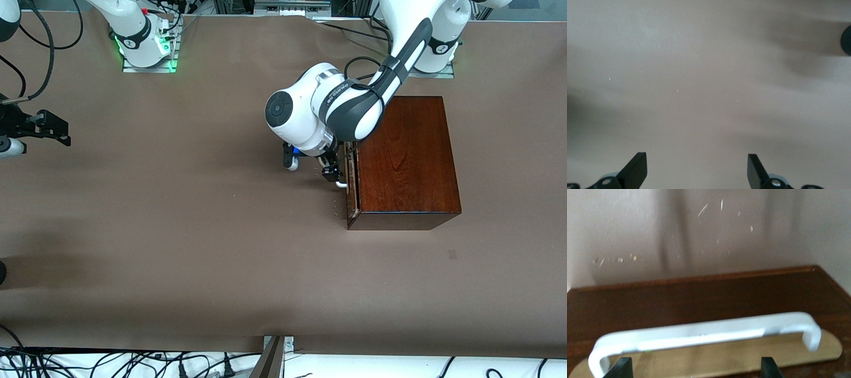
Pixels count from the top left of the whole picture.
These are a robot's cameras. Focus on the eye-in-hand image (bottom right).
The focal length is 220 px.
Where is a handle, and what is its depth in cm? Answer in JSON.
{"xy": [704, 333], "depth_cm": 16.5}
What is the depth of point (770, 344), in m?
0.191
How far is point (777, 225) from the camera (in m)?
0.273
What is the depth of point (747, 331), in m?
0.168
